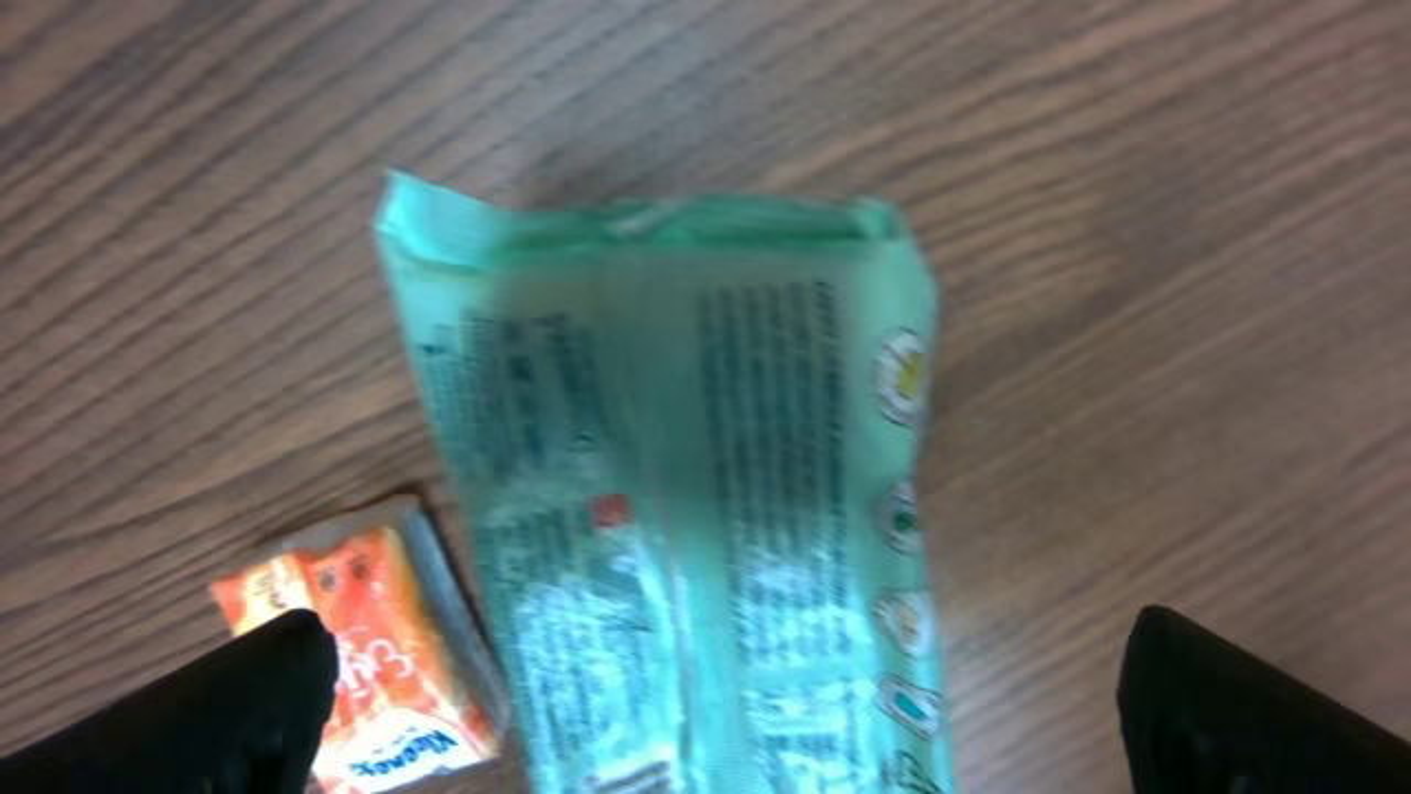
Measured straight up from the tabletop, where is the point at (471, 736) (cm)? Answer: 2.8 centimetres
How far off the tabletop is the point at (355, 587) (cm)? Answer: 2.7 centimetres
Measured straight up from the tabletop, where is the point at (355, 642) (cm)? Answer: 2.9 centimetres
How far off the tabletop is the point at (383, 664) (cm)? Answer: 2.9 centimetres
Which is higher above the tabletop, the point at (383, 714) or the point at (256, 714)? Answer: the point at (256, 714)
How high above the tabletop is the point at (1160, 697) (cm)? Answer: 13.6 centimetres
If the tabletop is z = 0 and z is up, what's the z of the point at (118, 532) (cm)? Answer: 0.0 centimetres
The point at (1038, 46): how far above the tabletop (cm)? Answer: 0.0 centimetres
